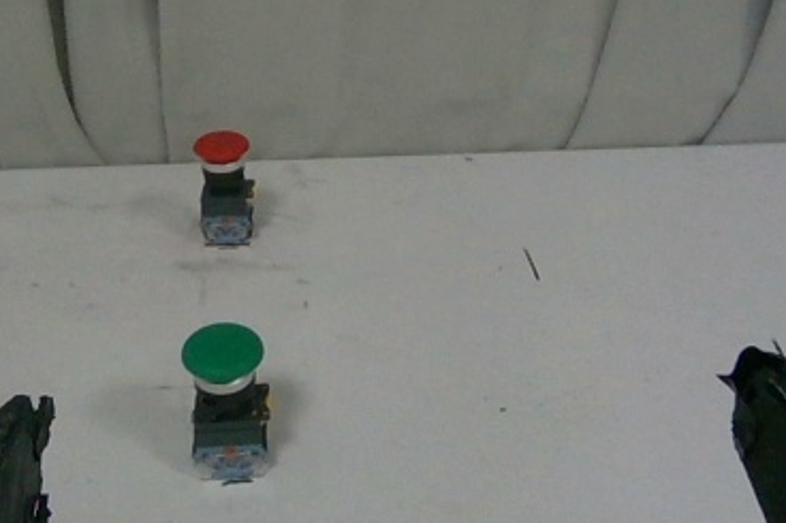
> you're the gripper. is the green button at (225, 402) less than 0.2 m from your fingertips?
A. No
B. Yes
A. No
